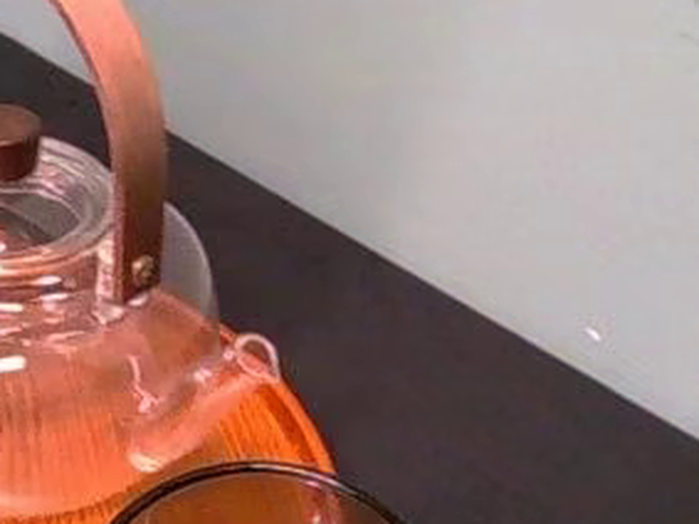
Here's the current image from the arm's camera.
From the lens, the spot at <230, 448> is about 36 cm away.
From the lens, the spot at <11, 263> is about 29 cm away.
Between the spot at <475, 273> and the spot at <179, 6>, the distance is 23 cm.
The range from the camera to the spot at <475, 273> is 48 cm.
